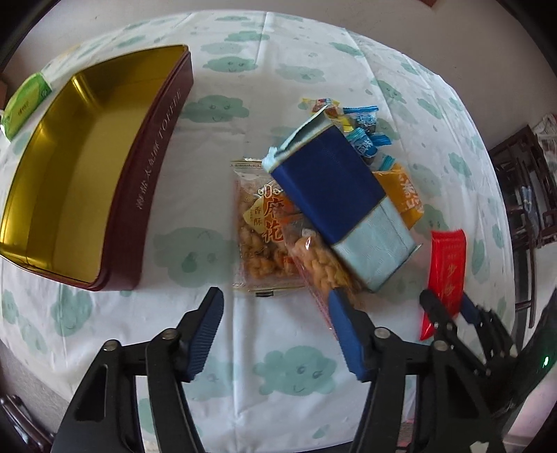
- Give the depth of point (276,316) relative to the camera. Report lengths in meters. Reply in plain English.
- The distance from the camera to point (276,316) is 0.15 m.
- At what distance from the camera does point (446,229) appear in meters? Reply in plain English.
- By my estimate, point (446,229) is 0.20 m from the camera.
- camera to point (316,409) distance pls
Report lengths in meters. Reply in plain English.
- Looking through the camera, point (316,409) is about 0.13 m away.
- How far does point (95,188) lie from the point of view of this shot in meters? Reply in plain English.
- The scene depth at point (95,188) is 0.14 m.
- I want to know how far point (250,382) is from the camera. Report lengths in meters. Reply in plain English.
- The estimated depth of point (250,382) from the camera is 0.13 m.
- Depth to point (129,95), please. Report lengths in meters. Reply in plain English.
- Point (129,95) sits 0.17 m from the camera.
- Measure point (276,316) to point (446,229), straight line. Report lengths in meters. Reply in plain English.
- Point (276,316) and point (446,229) are 0.22 m apart.
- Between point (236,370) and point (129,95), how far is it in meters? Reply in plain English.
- The distance of point (129,95) from point (236,370) is about 0.30 m.
